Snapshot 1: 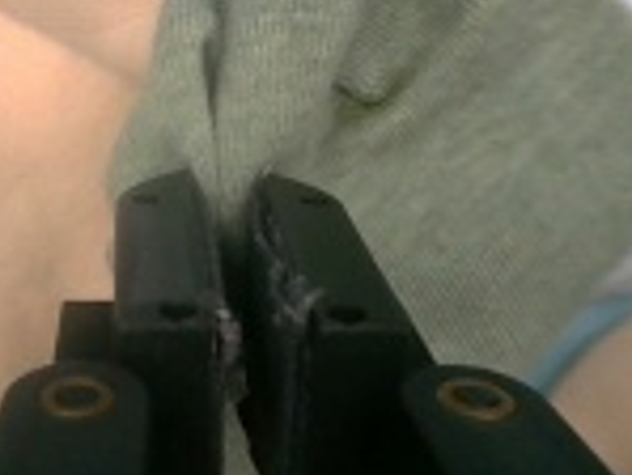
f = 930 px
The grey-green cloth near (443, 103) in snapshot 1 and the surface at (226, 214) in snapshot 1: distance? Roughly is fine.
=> 4 centimetres.
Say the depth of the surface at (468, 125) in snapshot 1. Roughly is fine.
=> 13 centimetres.
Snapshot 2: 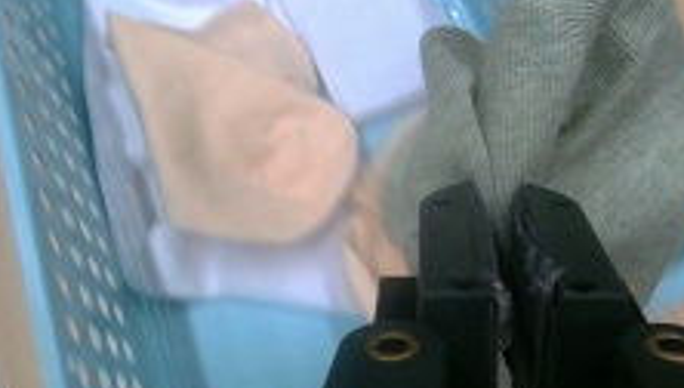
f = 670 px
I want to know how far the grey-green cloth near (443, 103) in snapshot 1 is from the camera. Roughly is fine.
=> 13 centimetres.
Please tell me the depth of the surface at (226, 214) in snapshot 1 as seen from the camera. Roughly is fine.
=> 11 centimetres.
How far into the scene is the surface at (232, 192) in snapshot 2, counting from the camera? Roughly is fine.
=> 28 centimetres.
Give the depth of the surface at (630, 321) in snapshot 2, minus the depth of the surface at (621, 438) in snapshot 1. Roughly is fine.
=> -9 centimetres.
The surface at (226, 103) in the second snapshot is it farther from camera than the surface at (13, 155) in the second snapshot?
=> Yes.
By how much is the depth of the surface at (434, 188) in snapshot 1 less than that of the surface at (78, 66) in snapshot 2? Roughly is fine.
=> 20 centimetres.
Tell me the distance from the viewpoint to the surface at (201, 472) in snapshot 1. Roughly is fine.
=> 8 centimetres.
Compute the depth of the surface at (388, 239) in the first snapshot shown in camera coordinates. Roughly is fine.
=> 12 centimetres.
